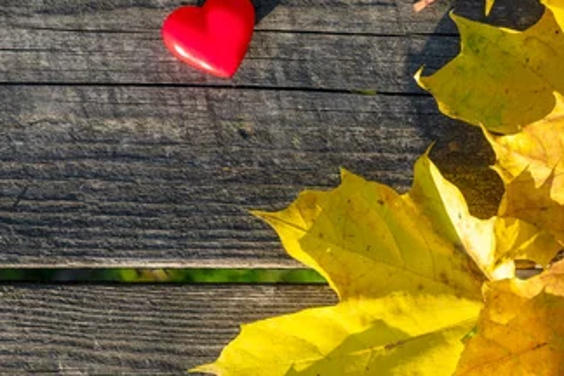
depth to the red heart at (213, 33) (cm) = 46.5
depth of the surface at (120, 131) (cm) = 48.8
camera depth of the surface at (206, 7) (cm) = 47.0
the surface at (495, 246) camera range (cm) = 44.7
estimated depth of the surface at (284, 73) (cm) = 48.5
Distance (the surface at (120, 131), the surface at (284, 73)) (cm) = 5.9
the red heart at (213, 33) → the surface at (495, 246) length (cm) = 11.4
